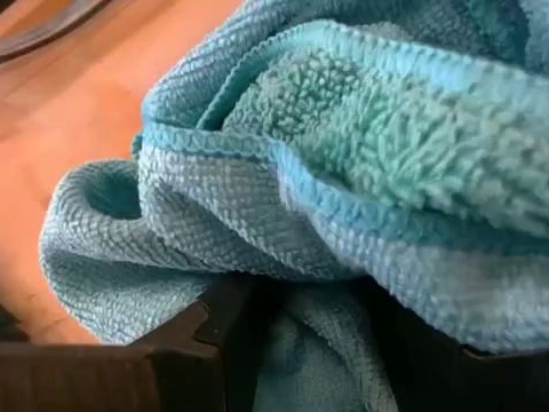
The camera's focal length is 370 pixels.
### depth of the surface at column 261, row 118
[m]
I'd say 0.075 metres.

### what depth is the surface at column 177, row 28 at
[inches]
5.5 inches.

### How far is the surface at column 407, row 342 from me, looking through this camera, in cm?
7.6 centimetres or so.

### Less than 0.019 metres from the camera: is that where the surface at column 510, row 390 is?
no

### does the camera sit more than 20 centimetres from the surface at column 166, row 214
no

